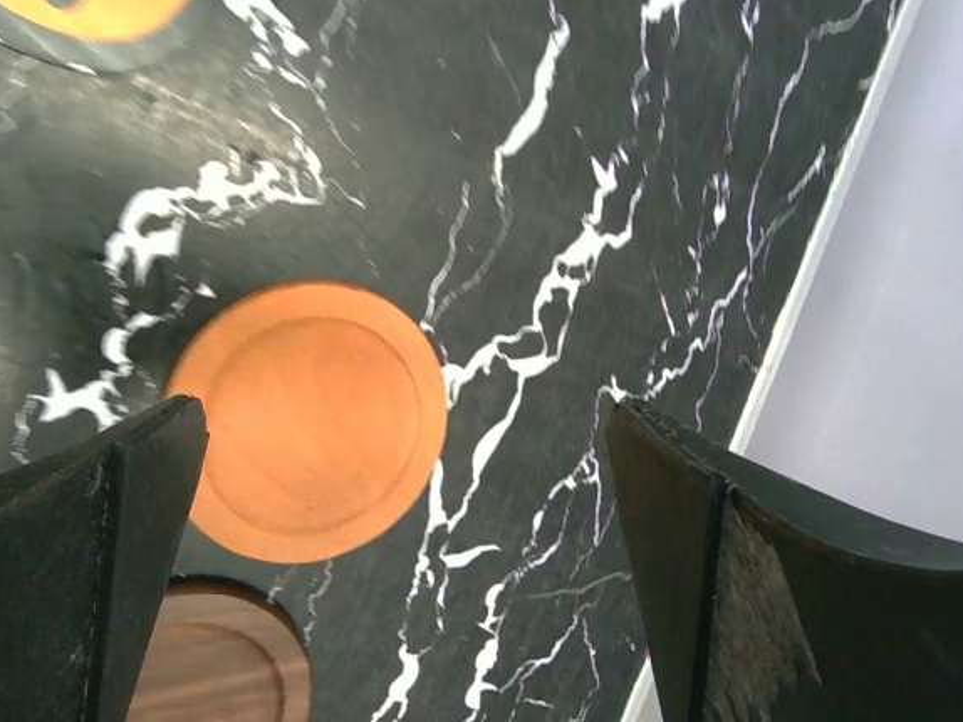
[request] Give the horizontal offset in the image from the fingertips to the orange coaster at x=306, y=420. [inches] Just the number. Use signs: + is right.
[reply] -1.3
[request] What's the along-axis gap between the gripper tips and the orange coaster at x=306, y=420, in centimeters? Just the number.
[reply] 3.9
